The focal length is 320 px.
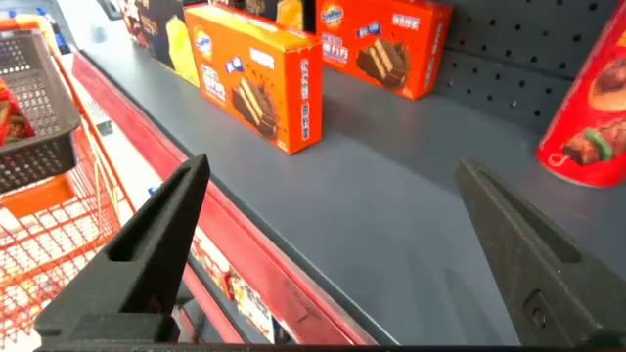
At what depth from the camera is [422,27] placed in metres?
0.378

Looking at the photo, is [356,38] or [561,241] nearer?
[561,241]

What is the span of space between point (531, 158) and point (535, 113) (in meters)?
0.071

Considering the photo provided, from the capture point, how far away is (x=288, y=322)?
262 mm

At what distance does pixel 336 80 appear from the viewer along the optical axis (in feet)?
1.461

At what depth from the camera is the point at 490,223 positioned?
101mm

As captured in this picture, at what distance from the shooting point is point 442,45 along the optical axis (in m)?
0.406

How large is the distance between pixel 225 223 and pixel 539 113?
37.3cm

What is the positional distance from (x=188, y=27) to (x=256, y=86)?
134 millimetres

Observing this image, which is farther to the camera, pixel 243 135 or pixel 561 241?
pixel 243 135

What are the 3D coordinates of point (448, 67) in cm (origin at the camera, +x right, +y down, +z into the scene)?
(17.7, -14.1, 41.5)

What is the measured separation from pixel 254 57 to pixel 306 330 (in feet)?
0.801

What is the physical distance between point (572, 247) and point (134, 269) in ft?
0.353

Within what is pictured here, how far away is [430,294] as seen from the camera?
22.0 cm

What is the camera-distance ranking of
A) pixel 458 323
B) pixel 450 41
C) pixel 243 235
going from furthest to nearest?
pixel 450 41 > pixel 243 235 > pixel 458 323

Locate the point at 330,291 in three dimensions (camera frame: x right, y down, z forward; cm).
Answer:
(1.3, 8.2, 22.8)

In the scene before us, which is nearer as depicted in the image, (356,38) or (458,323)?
(458,323)

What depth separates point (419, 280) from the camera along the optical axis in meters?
0.228

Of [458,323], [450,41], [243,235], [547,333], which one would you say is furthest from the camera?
[450,41]

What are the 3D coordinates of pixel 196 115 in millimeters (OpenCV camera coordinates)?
(-141, -73, 389)

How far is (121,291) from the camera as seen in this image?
0.225ft

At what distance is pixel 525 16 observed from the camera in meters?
0.343

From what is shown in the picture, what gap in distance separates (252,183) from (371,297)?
0.478 ft
